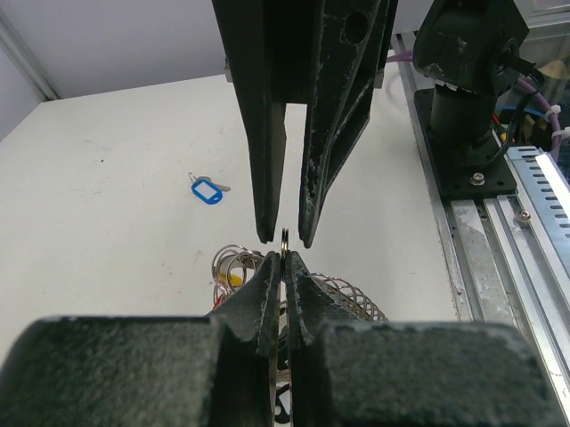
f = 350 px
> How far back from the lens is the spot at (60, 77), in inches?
29.0 inches
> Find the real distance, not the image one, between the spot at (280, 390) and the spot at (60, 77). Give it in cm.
86.3 centimeters
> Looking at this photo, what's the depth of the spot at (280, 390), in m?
0.110 meters
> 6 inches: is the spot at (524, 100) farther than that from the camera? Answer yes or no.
yes
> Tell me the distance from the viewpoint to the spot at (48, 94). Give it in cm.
74.8 centimeters
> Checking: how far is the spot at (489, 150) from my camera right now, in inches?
14.6 inches
